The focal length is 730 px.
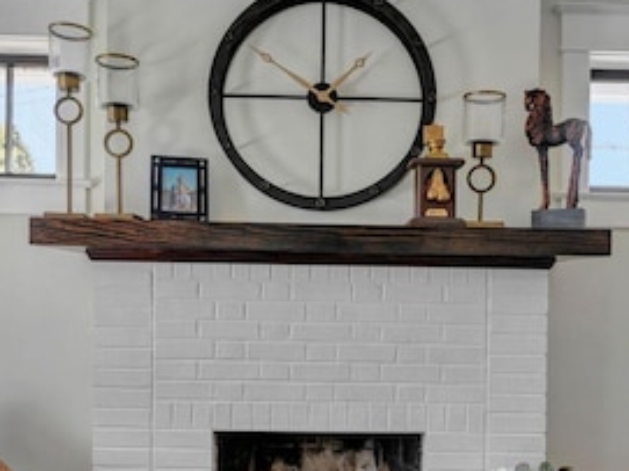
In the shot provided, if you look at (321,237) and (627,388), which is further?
(627,388)

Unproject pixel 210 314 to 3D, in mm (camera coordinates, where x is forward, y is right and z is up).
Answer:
(2420, -344, -265)

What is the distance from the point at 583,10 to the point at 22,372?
2515 mm

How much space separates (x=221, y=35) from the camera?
101 inches

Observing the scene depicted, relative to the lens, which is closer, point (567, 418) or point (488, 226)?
point (488, 226)

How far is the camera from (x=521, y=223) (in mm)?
2537

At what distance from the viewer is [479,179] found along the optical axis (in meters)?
2.55

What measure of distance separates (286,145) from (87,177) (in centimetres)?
76

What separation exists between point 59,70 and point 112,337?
2.84ft

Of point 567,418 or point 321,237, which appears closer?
point 321,237

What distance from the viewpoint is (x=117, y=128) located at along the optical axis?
2436 mm

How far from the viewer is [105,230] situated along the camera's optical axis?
7.30 ft

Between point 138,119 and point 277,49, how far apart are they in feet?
1.75

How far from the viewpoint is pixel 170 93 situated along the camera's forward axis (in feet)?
8.37

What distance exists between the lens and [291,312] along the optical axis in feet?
7.97

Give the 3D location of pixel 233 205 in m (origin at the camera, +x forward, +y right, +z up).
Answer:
(2.54, -0.28, 0.10)

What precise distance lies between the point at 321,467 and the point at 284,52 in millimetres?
1513

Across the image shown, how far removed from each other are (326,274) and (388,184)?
385 millimetres

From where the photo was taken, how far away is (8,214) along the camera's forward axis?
277 cm

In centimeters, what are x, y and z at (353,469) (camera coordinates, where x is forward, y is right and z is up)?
(272, 15, -89)

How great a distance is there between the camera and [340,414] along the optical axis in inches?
94.3
